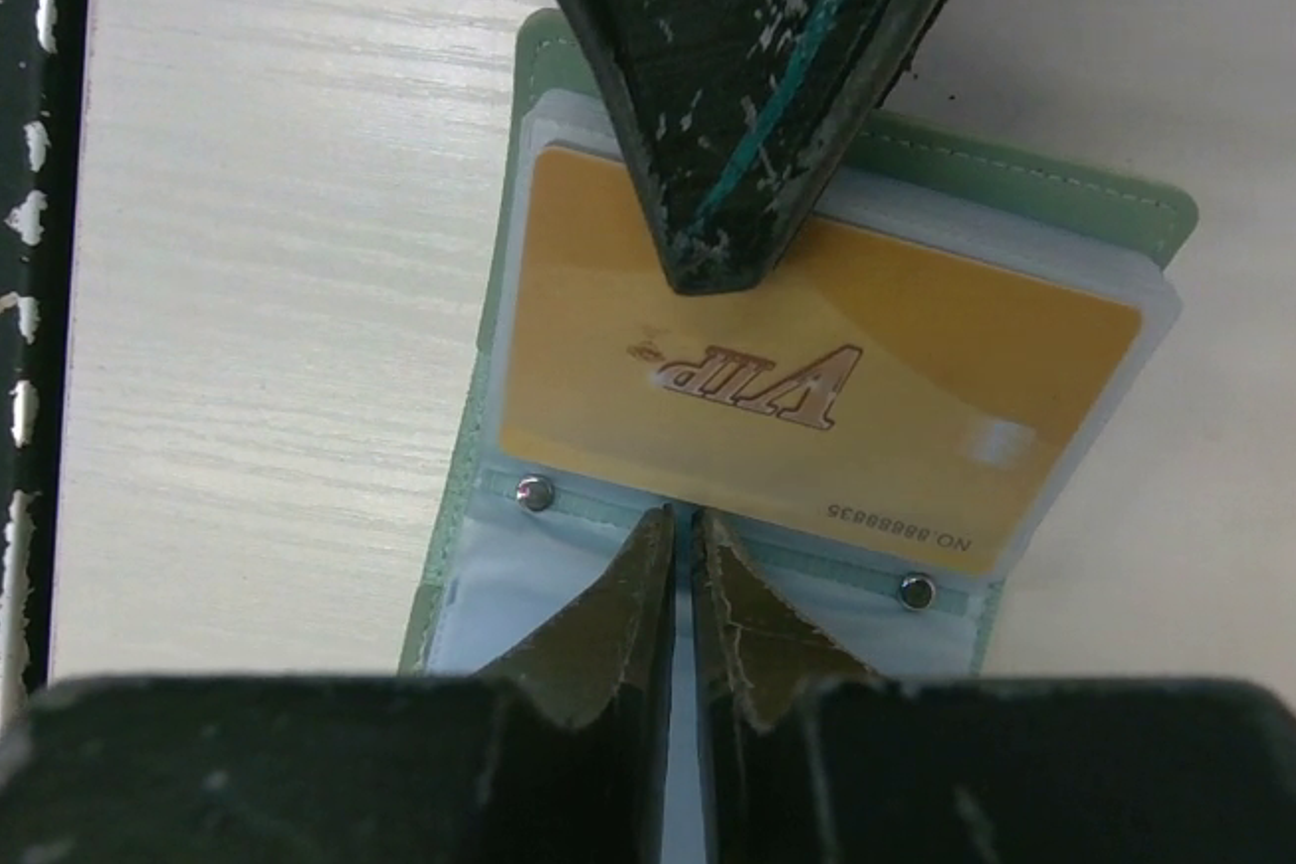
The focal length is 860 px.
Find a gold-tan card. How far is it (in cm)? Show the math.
Position in the image: (853, 405)
Edges: (516, 296), (1069, 445)
Apparent size = √((1069 − 516)² + (445 − 296)²) = 573 px
True size ≈ 8.6 cm
Distance = focal length × true size / apparent size = 860 × 8.6 / 573 = 12.9 cm
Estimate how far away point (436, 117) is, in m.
0.149
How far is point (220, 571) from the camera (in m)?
0.154
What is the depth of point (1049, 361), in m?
0.123
